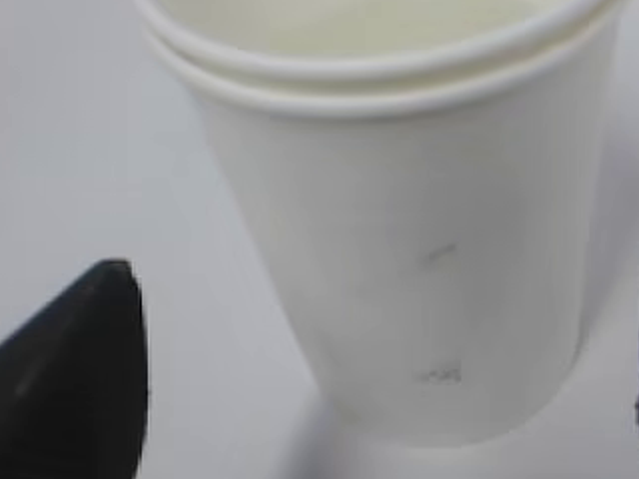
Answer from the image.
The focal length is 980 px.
Report the depth value at point (572,252). Use metres. Leave out the unit.
0.161
Estimate depth: point (524,10). Use metres. Leave out the unit.
0.170
What's farther from the viewpoint: point (192,256) or point (428,0)?
point (192,256)
Seen from the camera, which is farther off, point (368,286) or point (268,46)?
point (268,46)
